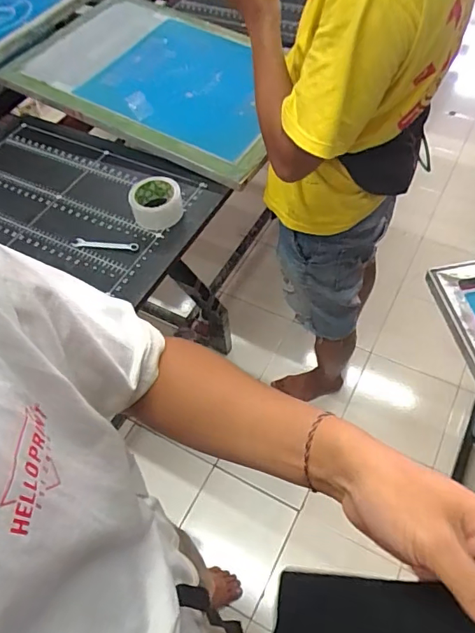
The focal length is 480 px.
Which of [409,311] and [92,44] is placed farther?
[409,311]

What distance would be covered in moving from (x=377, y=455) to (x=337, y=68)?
50.8 centimetres

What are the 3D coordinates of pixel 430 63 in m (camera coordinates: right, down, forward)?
(0.259, -0.340, 0.644)

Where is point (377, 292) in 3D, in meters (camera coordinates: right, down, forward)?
(0.523, -0.089, 1.794)

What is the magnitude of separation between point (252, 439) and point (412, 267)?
62.75 inches

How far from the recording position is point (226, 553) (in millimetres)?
1374

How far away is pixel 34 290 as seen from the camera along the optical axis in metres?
0.303

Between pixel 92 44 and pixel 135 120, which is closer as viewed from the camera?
pixel 135 120

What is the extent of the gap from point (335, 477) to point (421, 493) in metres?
0.057

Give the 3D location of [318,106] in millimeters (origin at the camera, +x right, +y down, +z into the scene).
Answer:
(109, -281, 643)

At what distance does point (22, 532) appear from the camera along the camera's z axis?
0.858 feet

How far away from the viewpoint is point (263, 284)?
179.7cm

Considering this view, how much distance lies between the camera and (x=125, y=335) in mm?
395

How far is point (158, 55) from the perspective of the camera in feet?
3.809

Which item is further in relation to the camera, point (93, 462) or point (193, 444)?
point (193, 444)

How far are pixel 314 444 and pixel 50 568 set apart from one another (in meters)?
0.180

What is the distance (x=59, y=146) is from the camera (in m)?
1.056

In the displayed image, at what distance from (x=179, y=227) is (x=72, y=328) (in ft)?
1.989

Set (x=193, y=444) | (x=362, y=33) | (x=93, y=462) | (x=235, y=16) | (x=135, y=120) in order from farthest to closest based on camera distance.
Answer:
(x=235, y=16), (x=135, y=120), (x=362, y=33), (x=193, y=444), (x=93, y=462)

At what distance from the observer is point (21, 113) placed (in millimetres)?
1171

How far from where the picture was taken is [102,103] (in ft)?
3.547

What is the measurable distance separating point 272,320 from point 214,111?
2.788ft

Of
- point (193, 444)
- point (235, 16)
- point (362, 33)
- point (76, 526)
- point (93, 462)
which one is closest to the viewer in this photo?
point (76, 526)
